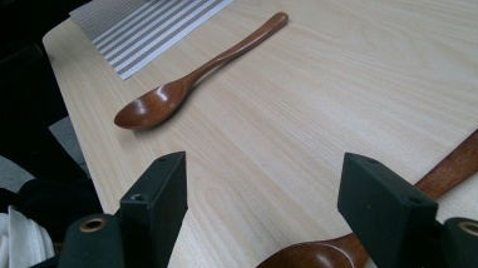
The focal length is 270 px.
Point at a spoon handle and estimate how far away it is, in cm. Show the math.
Pixel: (276, 21)
Edge pixels: (191, 81), (287, 15)
Span in the image = sqrt((287 - 191)^2 + (81 - 15)^2) = 116 px
Real span: about 10.8 cm
Distance = focal length * real span / span in the image = 270 * 10.8 / 116 = 25.1 cm
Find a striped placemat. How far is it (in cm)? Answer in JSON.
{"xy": [132, 28], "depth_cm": 36.6}
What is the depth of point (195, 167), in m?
0.195
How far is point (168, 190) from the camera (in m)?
0.080
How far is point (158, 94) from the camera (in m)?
0.238
